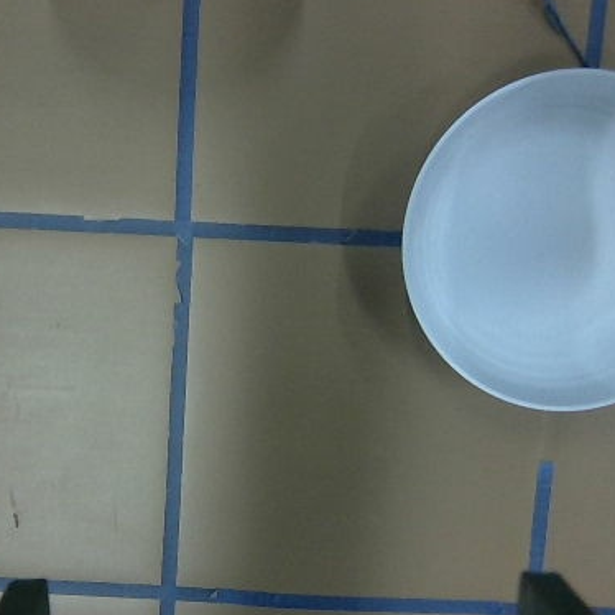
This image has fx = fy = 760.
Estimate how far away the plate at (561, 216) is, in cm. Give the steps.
True size ≈ 20.1 cm
Edge pixels: (523, 404), (589, 70)
Size in the image = sqrt((589 - 523)^2 + (404 - 70)^2) = 340 px
Distance from the camera = focal length * true size / size in the image = 760 * 20.1 / 340 = 44.9 cm
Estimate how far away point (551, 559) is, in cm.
50.5
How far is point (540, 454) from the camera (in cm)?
49.8
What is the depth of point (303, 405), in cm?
49.5
